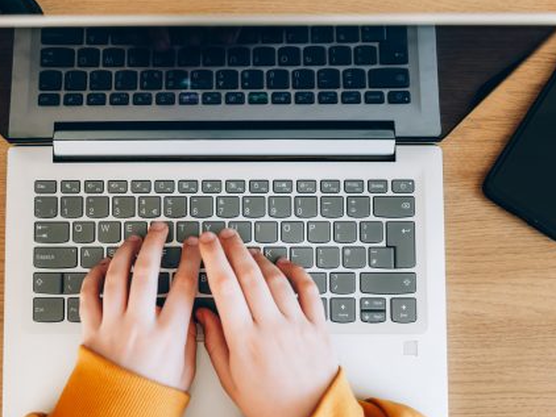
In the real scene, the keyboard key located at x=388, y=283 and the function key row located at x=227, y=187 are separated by 13.1 centimetres, point to point.
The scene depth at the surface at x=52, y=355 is 66.5 centimetres.
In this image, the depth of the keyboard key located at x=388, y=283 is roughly 66.2 centimetres.
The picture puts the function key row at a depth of 67.2 centimetres.
